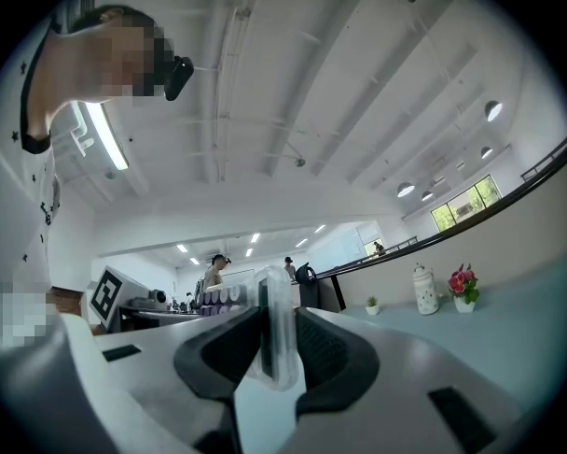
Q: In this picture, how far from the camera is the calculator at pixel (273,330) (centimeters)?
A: about 9.1cm
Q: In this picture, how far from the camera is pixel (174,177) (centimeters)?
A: about 226.4cm
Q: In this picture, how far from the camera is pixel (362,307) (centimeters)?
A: about 69.4cm
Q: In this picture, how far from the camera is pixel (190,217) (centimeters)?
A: about 230.4cm
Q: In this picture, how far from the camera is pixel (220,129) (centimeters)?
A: about 179.4cm
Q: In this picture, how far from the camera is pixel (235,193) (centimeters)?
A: about 279.0cm
